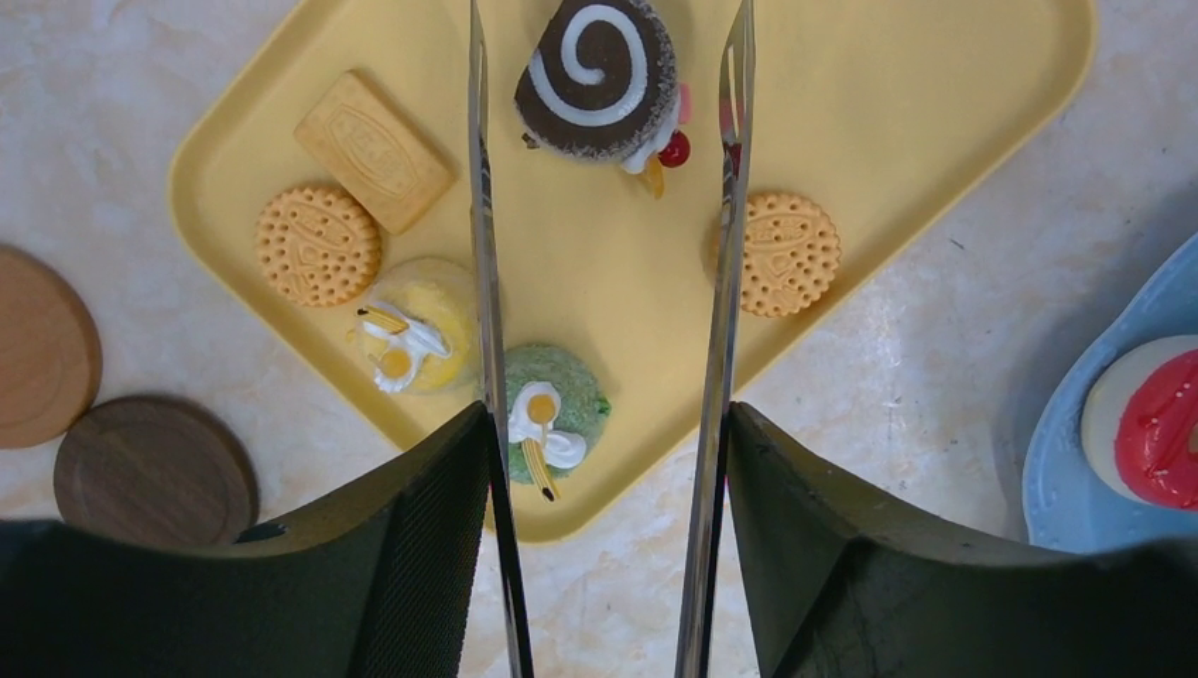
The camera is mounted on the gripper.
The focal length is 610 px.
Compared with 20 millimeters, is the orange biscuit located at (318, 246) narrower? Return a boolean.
false
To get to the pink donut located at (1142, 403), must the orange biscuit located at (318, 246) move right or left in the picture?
right
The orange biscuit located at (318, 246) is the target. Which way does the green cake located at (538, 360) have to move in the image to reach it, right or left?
left
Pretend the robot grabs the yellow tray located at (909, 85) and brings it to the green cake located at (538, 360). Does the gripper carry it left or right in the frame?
left
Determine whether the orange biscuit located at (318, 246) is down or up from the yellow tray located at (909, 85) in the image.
down
